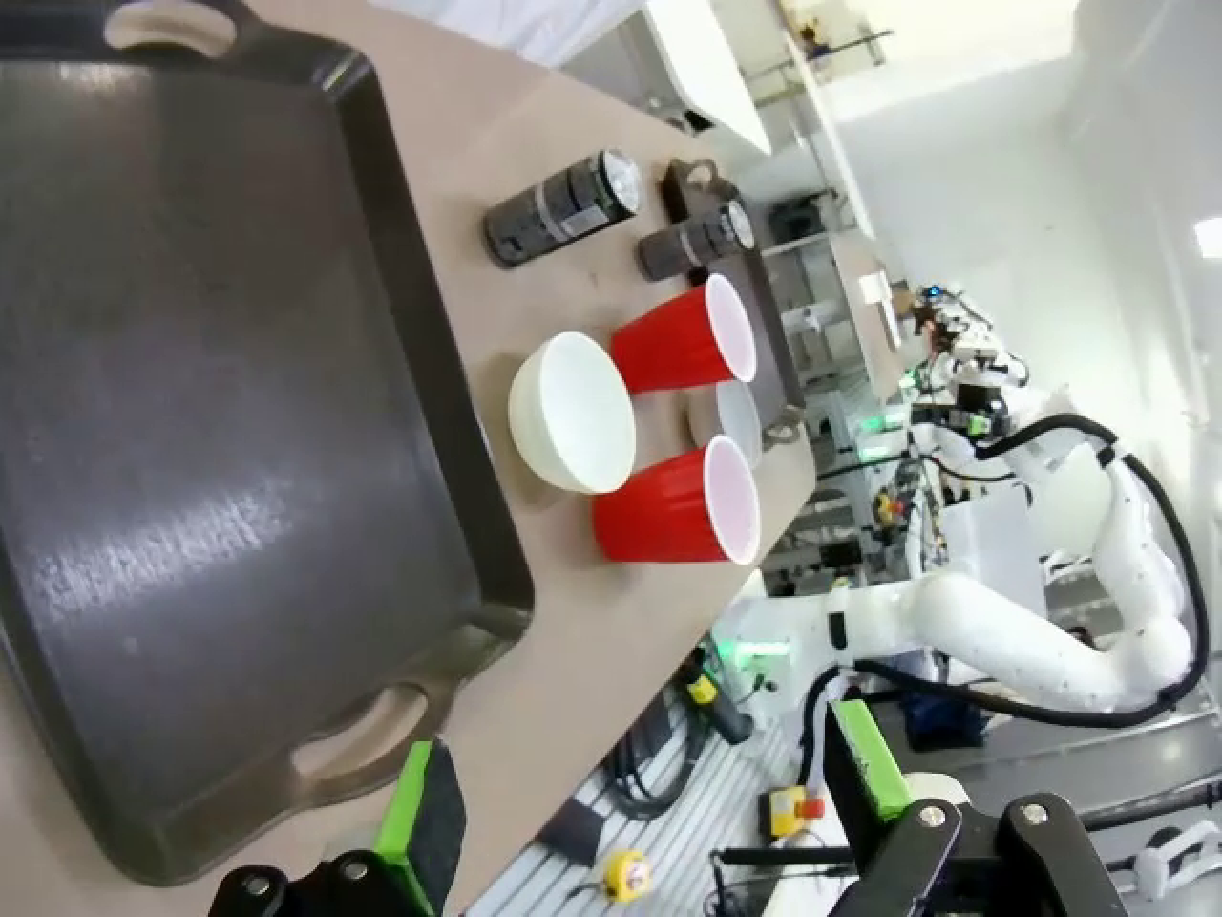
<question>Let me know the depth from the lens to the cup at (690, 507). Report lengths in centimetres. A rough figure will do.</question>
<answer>48 cm</answer>
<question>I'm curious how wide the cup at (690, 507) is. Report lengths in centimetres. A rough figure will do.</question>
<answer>8 cm</answer>
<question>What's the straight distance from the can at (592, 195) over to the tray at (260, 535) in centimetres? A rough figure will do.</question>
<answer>30 cm</answer>
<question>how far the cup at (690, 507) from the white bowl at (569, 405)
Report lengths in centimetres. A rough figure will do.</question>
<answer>11 cm</answer>
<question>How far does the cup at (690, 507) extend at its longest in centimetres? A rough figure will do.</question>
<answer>13 cm</answer>
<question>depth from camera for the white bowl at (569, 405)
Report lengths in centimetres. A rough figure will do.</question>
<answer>47 cm</answer>
